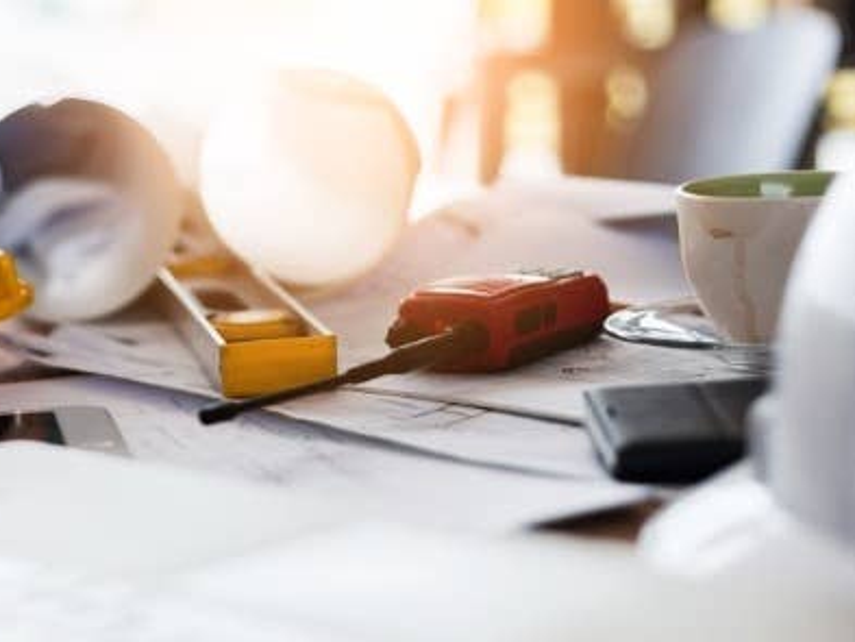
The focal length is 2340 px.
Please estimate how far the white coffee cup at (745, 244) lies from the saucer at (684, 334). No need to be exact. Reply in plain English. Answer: Straight-line distance, the white coffee cup at (745, 244) to the saucer at (684, 334): 12 centimeters.
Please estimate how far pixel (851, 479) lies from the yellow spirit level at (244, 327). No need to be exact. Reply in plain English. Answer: Straight-line distance, pixel (851, 479) to the yellow spirit level at (244, 327): 48 centimeters.
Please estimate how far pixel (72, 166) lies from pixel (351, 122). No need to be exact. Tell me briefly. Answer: Straight-line distance, pixel (72, 166) to pixel (351, 122): 21 centimeters.
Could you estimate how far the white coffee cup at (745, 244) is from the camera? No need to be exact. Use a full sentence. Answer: The range from the camera to the white coffee cup at (745, 244) is 126 centimeters.
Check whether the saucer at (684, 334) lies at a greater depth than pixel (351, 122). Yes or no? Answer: no
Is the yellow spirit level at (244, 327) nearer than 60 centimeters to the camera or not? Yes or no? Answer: no
